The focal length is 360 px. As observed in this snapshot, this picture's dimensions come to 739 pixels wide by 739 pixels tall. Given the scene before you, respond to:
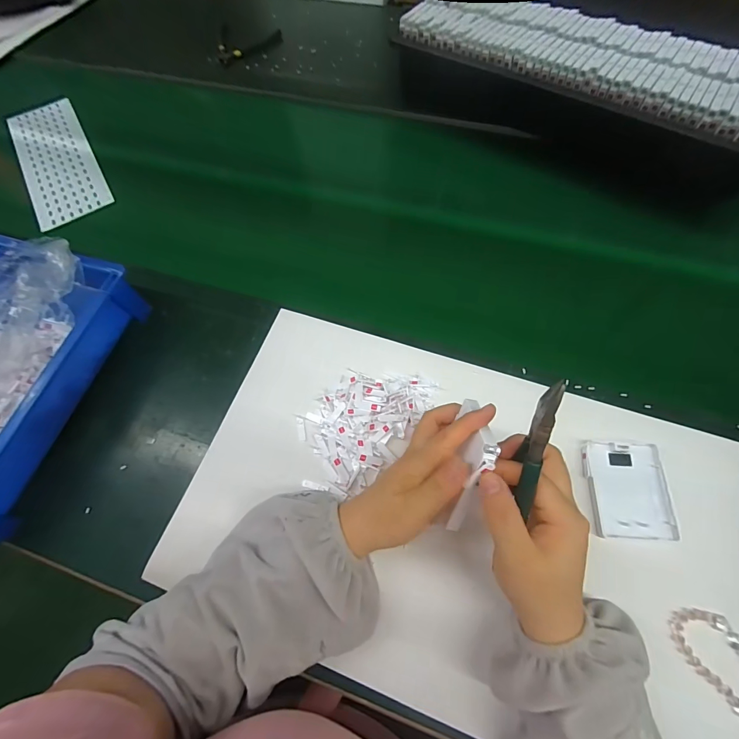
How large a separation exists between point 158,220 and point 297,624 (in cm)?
59.2

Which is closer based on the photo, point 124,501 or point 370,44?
point 124,501

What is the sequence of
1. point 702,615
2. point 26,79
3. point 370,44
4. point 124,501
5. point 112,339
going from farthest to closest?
point 26,79 > point 370,44 > point 112,339 > point 124,501 > point 702,615

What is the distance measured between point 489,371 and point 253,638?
31.9cm

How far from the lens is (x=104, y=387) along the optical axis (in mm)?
415

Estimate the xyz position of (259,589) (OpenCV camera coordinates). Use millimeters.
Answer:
(-81, 161, 265)

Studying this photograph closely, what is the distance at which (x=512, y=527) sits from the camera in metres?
0.23

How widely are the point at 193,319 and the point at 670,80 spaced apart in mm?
655

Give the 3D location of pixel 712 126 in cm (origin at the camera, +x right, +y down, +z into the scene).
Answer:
(40.6, -28.8, 42.9)

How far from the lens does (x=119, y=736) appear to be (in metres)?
0.19

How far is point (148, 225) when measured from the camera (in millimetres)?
560

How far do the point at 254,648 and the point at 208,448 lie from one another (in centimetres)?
19.3

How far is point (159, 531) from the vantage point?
1.155 ft

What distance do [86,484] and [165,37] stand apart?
1014 millimetres

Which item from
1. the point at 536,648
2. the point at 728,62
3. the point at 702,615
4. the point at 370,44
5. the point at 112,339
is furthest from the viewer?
the point at 370,44

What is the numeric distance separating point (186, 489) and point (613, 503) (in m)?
0.41

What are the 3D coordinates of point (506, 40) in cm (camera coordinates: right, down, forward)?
(18.9, -45.7, 50.3)

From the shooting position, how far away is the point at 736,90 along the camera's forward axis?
1.432 feet

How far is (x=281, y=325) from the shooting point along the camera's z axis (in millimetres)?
436

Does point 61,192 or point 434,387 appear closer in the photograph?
point 434,387

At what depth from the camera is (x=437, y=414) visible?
31.6 centimetres

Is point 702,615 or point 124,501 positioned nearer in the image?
point 702,615

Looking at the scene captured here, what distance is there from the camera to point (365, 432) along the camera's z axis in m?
0.37
